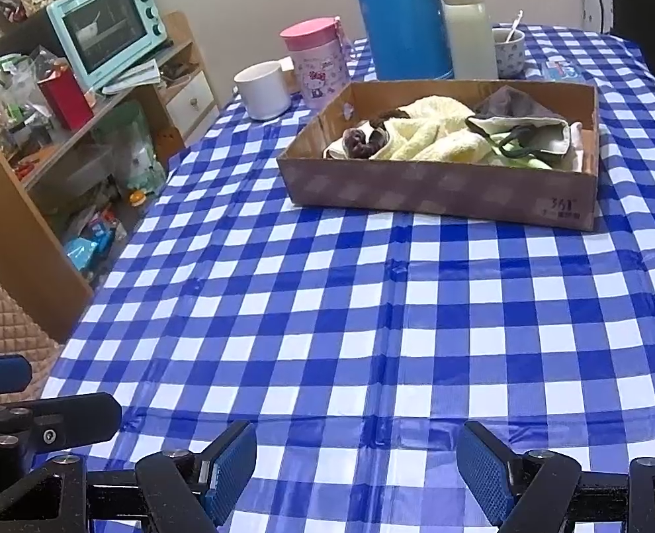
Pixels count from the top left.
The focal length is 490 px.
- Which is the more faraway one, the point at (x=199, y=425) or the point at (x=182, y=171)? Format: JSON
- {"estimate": "point at (x=182, y=171)"}
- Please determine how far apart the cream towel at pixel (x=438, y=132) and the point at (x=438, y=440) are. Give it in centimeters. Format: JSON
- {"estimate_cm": 33}
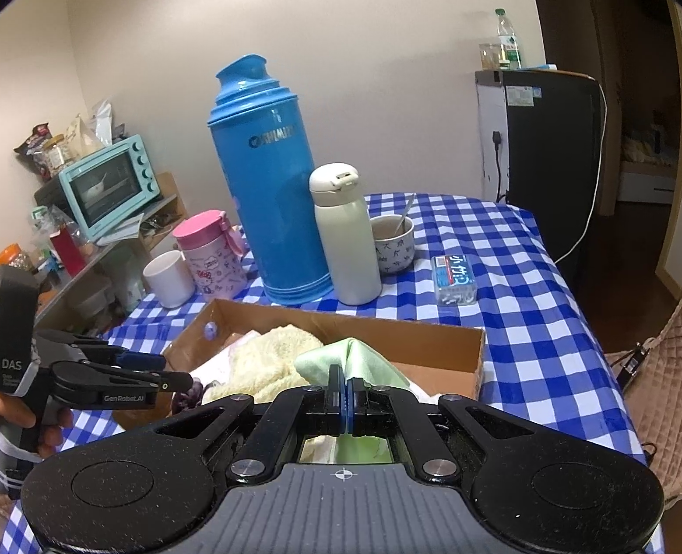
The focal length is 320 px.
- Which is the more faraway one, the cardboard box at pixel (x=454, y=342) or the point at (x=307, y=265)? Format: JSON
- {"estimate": "point at (x=307, y=265)"}
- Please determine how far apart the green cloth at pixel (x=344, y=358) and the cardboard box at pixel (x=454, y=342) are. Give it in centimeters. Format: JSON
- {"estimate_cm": 20}
